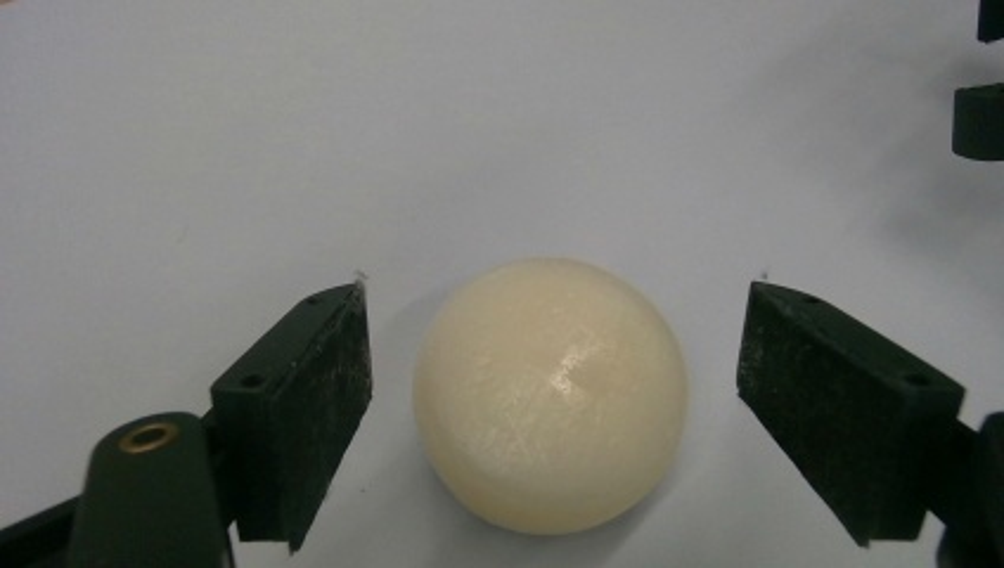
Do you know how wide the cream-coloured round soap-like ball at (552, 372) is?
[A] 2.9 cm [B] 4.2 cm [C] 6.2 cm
C
